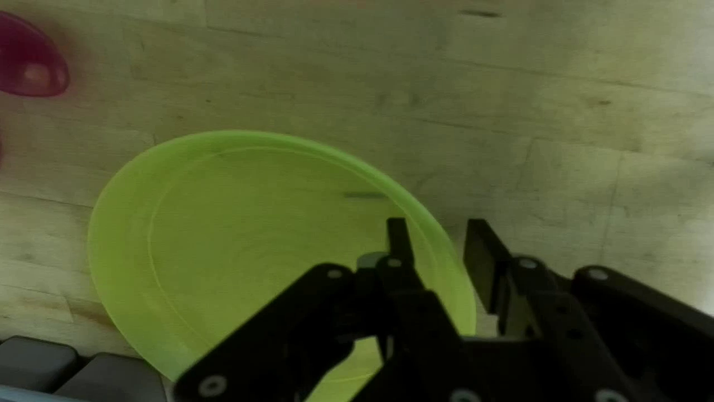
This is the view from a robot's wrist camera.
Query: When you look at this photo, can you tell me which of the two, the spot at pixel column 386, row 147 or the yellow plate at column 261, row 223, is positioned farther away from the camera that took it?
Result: the yellow plate at column 261, row 223
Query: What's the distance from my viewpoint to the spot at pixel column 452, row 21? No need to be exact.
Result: about 136 mm
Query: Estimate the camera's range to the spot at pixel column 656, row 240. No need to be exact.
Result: about 166 mm
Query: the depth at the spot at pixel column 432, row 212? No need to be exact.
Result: about 175 mm
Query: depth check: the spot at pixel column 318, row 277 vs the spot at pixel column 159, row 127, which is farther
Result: the spot at pixel column 159, row 127
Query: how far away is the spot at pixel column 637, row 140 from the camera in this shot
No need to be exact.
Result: about 147 mm
